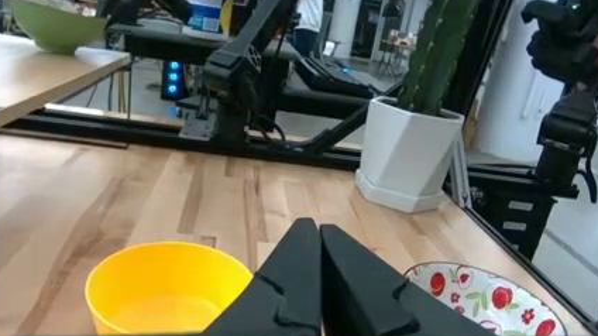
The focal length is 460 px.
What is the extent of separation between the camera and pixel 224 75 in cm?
74.1

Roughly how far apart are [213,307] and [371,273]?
351 millimetres

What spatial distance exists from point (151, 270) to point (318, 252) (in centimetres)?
34.2

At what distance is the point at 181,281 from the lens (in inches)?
15.98

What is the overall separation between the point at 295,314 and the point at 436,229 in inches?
27.26

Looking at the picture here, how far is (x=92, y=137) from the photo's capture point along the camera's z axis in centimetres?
82.9

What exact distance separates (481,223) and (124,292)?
1.940 feet

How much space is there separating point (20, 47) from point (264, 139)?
0.471 metres

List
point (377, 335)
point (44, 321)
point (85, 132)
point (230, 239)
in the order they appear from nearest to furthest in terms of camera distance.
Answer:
point (377, 335) < point (44, 321) < point (230, 239) < point (85, 132)

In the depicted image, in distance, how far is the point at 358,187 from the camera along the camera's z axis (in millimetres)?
832

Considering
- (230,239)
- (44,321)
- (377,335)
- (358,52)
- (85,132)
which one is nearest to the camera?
(377,335)

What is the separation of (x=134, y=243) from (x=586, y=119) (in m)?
0.873

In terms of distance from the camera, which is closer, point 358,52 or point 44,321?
point 44,321

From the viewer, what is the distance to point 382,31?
439.2 cm

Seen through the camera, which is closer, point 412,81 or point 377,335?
point 377,335

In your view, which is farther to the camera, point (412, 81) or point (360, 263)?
point (412, 81)

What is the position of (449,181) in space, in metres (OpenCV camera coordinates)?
(0.289, 0.026, 0.893)

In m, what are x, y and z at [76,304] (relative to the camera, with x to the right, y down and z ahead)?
(-0.202, 0.124, 0.406)

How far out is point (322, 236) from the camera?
3.79 inches

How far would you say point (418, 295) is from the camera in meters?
0.070

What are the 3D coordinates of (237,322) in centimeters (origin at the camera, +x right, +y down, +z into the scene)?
(-0.8, 2.1, 6.2)

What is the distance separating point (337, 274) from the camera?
0.267 feet

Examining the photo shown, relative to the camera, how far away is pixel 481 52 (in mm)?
816
